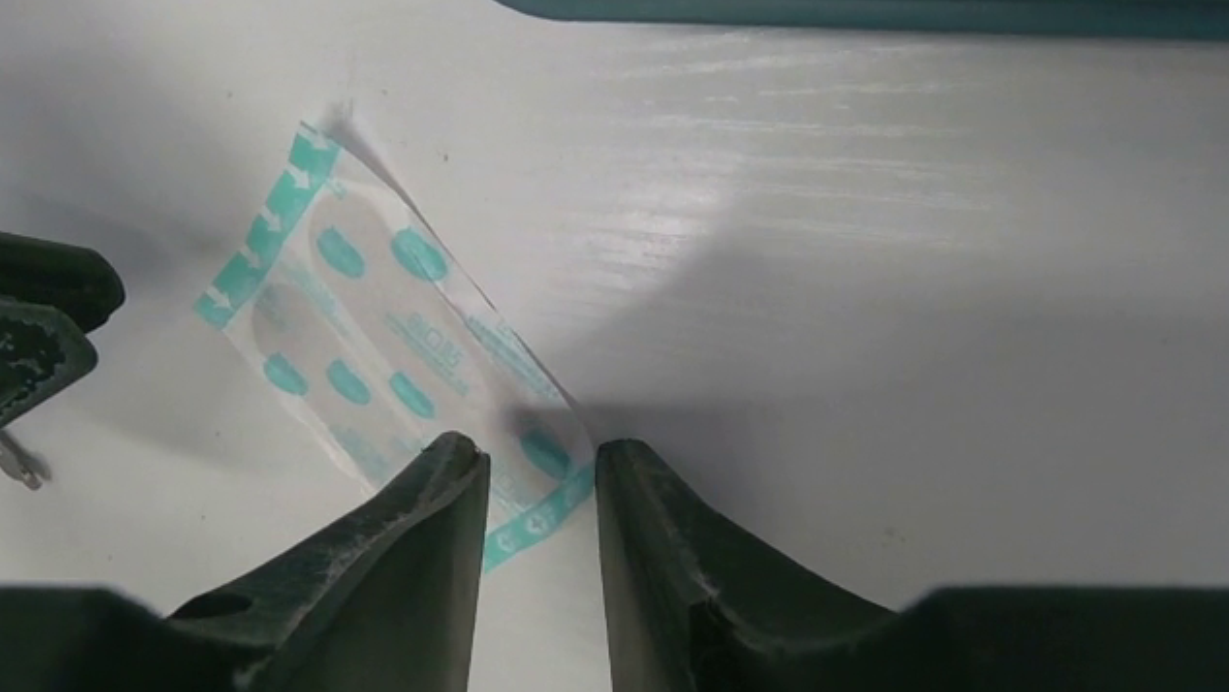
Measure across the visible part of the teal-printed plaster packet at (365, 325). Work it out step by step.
True size ≈ 8.9 cm
Opposite edges: (260, 211), (553, 531)
Apparent size = √((553 − 260)² + (531 − 211)²) = 434 px
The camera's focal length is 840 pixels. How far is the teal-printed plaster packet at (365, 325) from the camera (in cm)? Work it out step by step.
Distance from the camera = focal length × true size / apparent size = 840 × 8.9 / 434 = 17.2 cm
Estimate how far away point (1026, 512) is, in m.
0.12
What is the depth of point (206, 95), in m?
0.17
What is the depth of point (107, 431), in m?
0.24
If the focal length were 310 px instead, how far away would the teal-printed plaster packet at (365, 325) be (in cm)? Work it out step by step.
Distance from the camera = focal length × true size / apparent size = 310 × 8.9 / 434 = 6.4 cm
